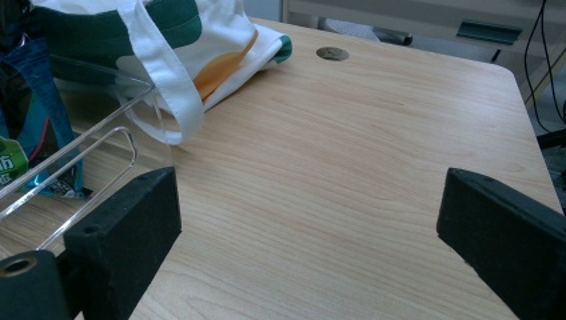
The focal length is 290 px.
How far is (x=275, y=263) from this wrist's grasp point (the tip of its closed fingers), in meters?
0.099

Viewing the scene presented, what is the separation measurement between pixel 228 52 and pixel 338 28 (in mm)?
1635

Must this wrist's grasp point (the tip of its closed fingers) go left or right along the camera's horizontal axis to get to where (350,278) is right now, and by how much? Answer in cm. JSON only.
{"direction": "right", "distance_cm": 3.4}

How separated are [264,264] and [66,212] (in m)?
0.152

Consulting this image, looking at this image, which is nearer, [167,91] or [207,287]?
[207,287]

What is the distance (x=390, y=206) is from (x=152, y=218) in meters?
0.193

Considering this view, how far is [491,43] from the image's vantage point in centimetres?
116.0

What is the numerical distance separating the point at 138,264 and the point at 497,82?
0.471 meters

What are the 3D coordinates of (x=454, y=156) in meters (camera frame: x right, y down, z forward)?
(0.163, -0.003, 0.273)

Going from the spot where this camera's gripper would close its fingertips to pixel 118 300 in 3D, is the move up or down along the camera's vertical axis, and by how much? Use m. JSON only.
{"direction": "down", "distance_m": 0.025}

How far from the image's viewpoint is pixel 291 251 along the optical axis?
19.6 centimetres

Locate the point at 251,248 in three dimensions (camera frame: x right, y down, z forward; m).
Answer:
(-0.021, 0.060, 0.196)

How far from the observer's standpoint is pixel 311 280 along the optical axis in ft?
0.595

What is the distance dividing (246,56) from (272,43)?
4.0cm

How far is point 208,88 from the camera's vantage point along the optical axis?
30.9 cm

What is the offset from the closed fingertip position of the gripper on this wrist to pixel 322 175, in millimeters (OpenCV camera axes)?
(25, 7, 137)

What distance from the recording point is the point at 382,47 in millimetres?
465

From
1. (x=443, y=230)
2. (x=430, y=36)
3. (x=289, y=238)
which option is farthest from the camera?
(x=430, y=36)

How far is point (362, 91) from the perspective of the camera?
0.358m

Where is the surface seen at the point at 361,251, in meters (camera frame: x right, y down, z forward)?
(0.054, 0.063, 0.198)

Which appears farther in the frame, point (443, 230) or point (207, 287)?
point (207, 287)

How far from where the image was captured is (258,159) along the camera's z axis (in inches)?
10.28

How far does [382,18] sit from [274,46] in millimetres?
1160

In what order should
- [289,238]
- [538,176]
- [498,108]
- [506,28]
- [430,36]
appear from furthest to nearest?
1. [430,36]
2. [506,28]
3. [498,108]
4. [538,176]
5. [289,238]

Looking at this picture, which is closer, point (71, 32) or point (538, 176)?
point (71, 32)

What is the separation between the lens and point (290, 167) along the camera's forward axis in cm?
25.5

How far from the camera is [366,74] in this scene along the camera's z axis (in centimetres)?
39.3
